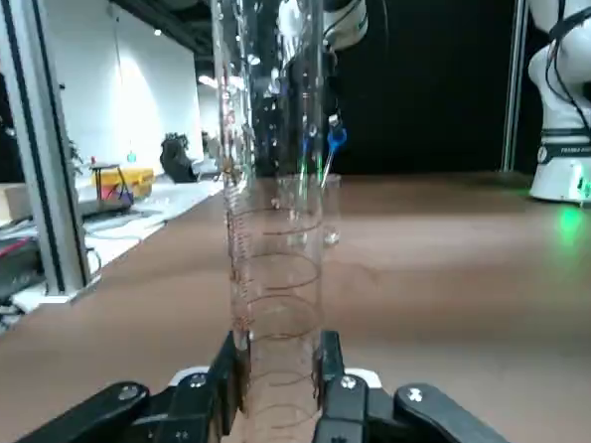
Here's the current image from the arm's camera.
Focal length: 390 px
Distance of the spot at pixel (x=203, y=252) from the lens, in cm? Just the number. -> 69.3
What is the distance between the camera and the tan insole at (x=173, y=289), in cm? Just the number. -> not found
